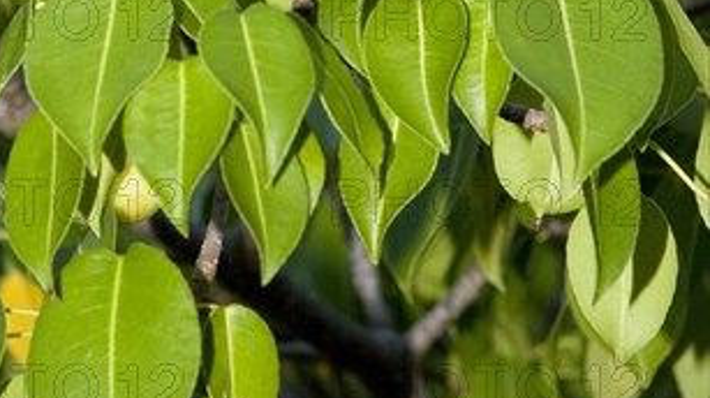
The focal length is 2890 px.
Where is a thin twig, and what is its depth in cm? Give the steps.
Position in the image: (447, 311)
Opposite edges: (410, 350), (482, 269)
Size in the image = √((482 − 410)² + (350 − 269)²) = 108 px
True size ≈ 4.4 cm
Distance from the camera = focal length × true size ÷ size in the image = 2890 × 4.4 ÷ 108 = 117.7 cm
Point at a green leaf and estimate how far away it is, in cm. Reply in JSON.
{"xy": [581, 42], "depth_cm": 76.9}
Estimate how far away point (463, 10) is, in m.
0.793
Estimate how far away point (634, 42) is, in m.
0.770
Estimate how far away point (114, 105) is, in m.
0.753
